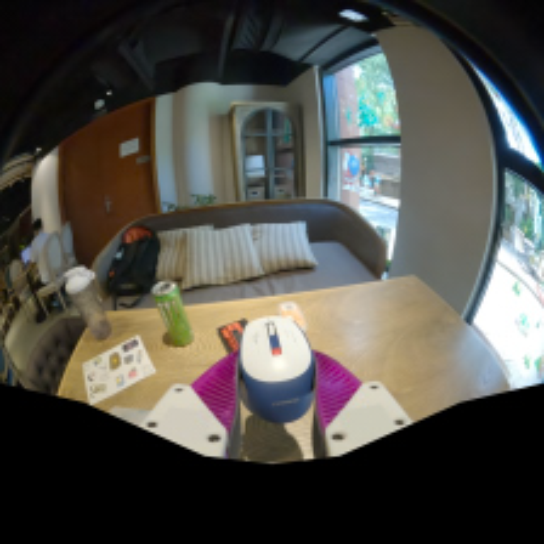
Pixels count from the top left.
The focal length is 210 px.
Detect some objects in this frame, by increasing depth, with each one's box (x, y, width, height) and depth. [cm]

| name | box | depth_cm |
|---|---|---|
| white sticker sheet | [83, 335, 72, 71] | 38.7 |
| green drink can | [151, 282, 43, 65] | 39.2 |
| black and red packet | [219, 318, 29, 34] | 47.1 |
| black backpack | [107, 226, 53, 85] | 110.6 |
| striped pillow | [182, 223, 83, 66] | 121.2 |
| striped pillow | [253, 221, 65, 53] | 126.4 |
| striped pillow | [155, 226, 59, 56] | 133.0 |
| gray sofa | [92, 199, 294, 109] | 137.7 |
| arched glass cabinet | [231, 102, 73, 100] | 216.1 |

